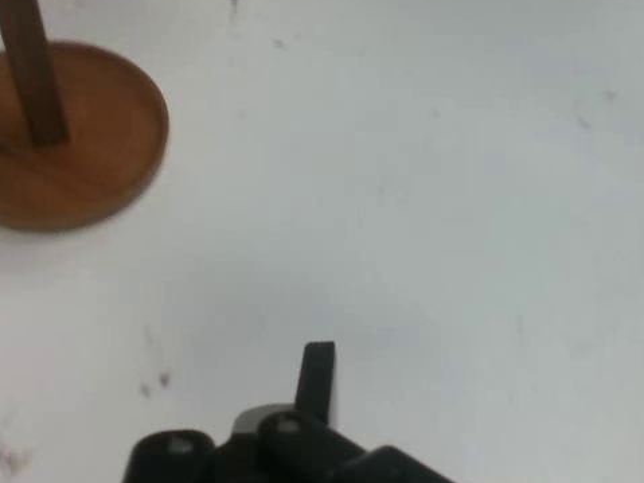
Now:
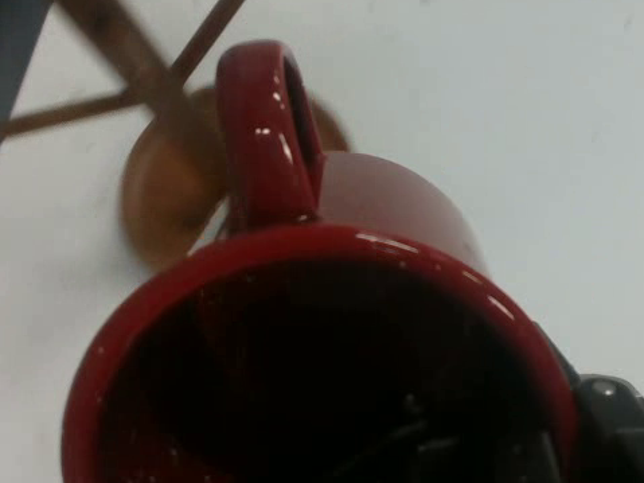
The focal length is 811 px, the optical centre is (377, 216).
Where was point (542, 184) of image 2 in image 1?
[327, 208]
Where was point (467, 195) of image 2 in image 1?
[259, 198]
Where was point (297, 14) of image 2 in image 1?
[164, 20]
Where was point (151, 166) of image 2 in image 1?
out of view
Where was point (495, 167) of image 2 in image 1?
[292, 183]
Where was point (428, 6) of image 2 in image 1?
[279, 50]
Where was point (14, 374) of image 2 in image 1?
out of view
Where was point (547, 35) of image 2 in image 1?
[370, 101]
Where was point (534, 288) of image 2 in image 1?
[290, 286]
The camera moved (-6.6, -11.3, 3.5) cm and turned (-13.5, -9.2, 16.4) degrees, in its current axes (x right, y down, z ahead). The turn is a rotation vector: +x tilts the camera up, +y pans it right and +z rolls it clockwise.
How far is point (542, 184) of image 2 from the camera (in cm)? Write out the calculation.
Same point in image 1: (327, 208)
Lens distortion: small
Corrected for the turn = (327, 208) rotated by (13.5, 9.2, -16.4) degrees = (429, 11)
Shift in y = 11 - 184 = -173 px
Pixels from centre = 11 - 216 = -205 px
Depth = (focal length * move down - pixels from centre * move ahead) / shift = (811 * (-11.3) - (-205) * 3.5) / (-173) = (-9164.3 - (-717.5)) / (-173) = -8446.8 / (-173) = 48.8 cm
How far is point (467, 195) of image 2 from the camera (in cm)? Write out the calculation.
Same point in image 1: (259, 198)
Lens distortion: small
Corrected for the turn = (259, 198) rotated by (13.5, 9.2, -16.4) degrees = (359, 22)
Shift in y = 22 - 195 = -173 px
Pixels from centre = 22 - 216 = -194 px
Depth = (focal length * move down - pixels from centre * move ahead) / shift = (811 * (-11.3) - (-194) * 3.5) / (-173) = (-9164.3 - (-679)) / (-173) = -8485.3 / (-173) = 49.0 cm
